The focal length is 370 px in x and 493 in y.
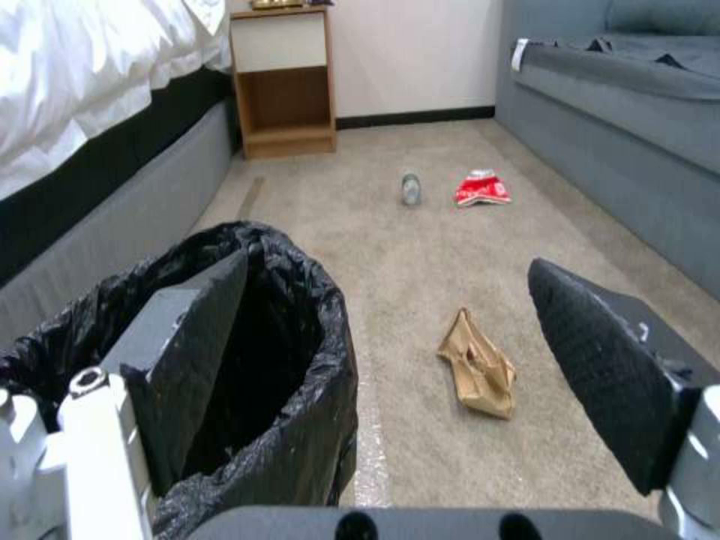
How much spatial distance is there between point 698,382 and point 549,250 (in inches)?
37.44

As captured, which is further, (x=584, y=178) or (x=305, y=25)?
(x=305, y=25)

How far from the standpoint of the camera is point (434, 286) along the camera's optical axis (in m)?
0.846

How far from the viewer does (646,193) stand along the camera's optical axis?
34.91 inches

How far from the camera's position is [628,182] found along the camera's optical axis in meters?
0.945

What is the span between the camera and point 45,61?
22.70 inches

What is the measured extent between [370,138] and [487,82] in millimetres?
655

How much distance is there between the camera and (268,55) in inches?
57.86

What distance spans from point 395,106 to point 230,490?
1.862m

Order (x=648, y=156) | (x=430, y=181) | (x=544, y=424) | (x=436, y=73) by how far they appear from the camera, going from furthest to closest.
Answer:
1. (x=436, y=73)
2. (x=430, y=181)
3. (x=648, y=156)
4. (x=544, y=424)

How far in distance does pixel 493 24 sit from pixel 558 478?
172.0 centimetres

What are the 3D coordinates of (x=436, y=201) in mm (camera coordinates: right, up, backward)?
(250, 159, -1188)

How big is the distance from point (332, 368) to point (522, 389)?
485 mm

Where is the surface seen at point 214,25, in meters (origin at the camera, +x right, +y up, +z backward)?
(-0.471, 0.585, -1.177)

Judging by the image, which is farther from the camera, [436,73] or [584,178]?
[436,73]

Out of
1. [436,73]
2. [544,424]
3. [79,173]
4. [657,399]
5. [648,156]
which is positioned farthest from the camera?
[436,73]

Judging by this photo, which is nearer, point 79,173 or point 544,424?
point 544,424

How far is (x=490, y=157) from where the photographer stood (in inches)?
58.09

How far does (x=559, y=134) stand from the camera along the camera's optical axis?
125.6cm

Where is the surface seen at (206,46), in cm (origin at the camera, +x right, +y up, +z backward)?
(-50.6, 54.7, -120.5)

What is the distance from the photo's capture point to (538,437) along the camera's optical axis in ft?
1.817

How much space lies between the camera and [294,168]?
150.1 centimetres

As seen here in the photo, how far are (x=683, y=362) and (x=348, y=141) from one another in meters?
1.738
